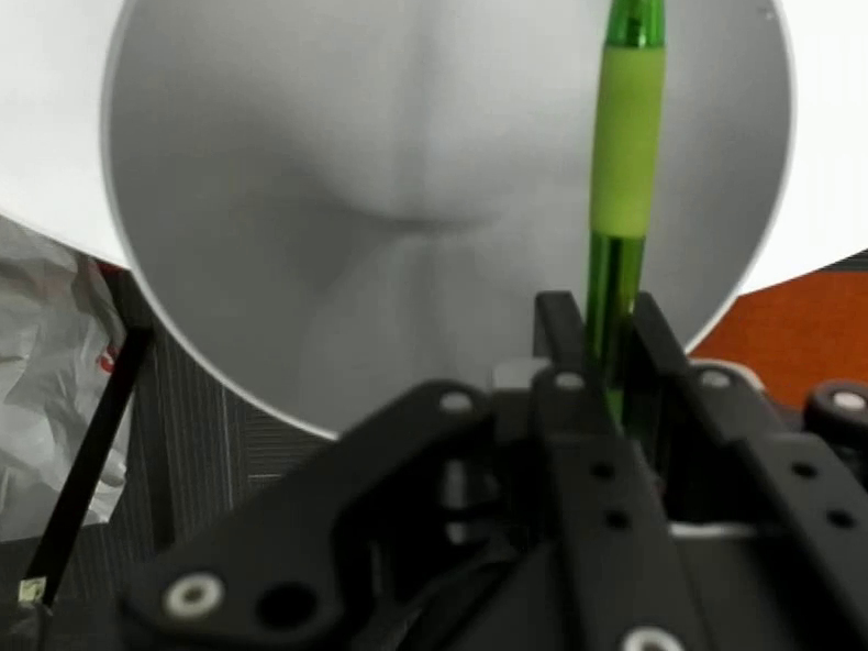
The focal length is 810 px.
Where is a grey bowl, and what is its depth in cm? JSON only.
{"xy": [348, 108], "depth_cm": 24.2}
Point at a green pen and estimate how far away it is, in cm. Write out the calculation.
Position in the image: (632, 58)
Edges: (591, 176), (653, 181)
Span in the image = √((653 - 591)² + (181 - 176)²) = 62 px
Actual span ≈ 1.1 cm
Depth = focal length · actual span / span in the image = 810 · 1.1 / 62 = 14.4 cm
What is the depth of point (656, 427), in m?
0.138
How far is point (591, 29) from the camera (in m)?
0.242
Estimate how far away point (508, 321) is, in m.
0.256
